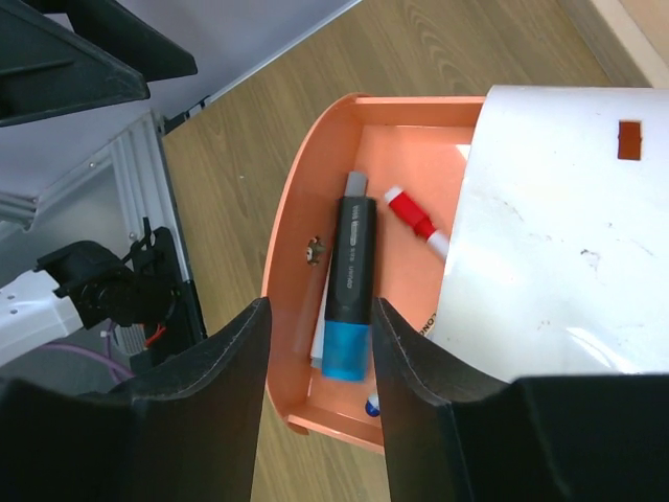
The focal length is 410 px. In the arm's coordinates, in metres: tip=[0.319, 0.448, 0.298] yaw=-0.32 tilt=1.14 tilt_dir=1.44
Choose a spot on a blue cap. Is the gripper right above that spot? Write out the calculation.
Blue cap: at (347, 340)
Going straight down, the gripper lands at: (441, 333)
Error right in the picture ≈ -0.020 m
Error up in the picture ≈ -0.010 m
Picture right, in the arm's axes = (cos(yaw), sin(yaw)) = (cos(-0.32), sin(-0.32)) = (0.949, -0.315)
Picture up, in the arm's axes = (-sin(yaw), cos(yaw)) = (0.315, 0.949)
Move = error right × picture right + error up × picture up = -0.020 × (0.949, -0.315) + (-0.010) × (0.315, 0.949) = (-0.022, -0.003) m
Goal = tip + move = (0.319, 0.448) + (-0.022, -0.003) = (0.297, 0.445) m
Distance to move = √((-0.022)² + (-0.003)²) = 0.022 m
Lined up (within 0.02 m)? 0.022 ≥ 0.02, so no
